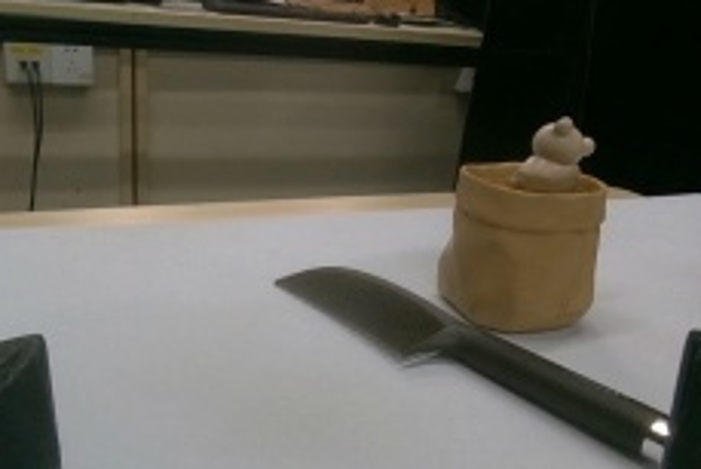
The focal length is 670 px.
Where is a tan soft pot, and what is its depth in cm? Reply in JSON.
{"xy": [515, 265], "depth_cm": 33.6}
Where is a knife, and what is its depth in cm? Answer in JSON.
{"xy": [417, 332], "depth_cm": 33.2}
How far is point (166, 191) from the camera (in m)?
1.610
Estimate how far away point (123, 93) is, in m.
1.441
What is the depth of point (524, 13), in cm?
140.0
